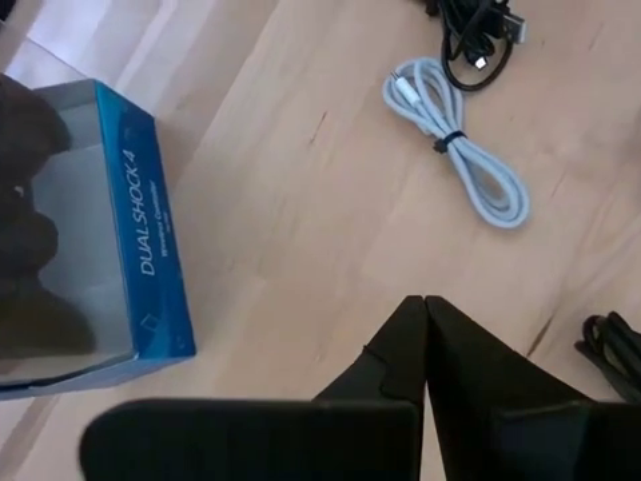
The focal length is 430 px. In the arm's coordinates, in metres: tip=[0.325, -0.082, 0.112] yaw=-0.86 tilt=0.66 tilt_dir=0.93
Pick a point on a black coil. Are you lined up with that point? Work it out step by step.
Black coil: at (632, 360)
Where the gripper would land, going straight down: (438, 349)
Gap right in the image: about 0.086 m
Gap up in the image: about -0.008 m
Image right, in the arm's axes = (cos(yaw), sin(yaw)) = (cos(-0.86), sin(-0.86)) = (0.652, -0.758)
Image up, in the arm's axes = (-sin(yaw), cos(yaw)) = (0.758, 0.652)
Move = gap right * image right + gap up * image up = 0.086 * (0.652, -0.758) + (-0.008) * (0.758, 0.652) = (0.050, -0.070) m
New position = tip + move = (0.325, -0.082) + (0.050, -0.070) = (0.375, -0.152) m
Length of the move = sqrt(0.050^2 + (-0.070)^2) = 0.086 m
Lined up (within 0.02 m)? 0.086 >= 0.02, so no
